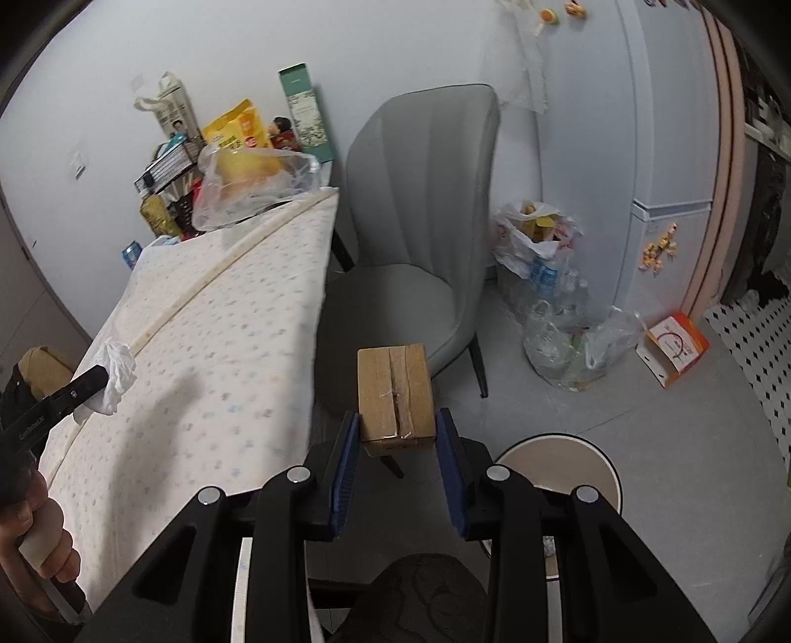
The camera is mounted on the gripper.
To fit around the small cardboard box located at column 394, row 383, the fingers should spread 3 centimeters.
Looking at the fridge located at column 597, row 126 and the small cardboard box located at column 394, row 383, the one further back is the fridge.
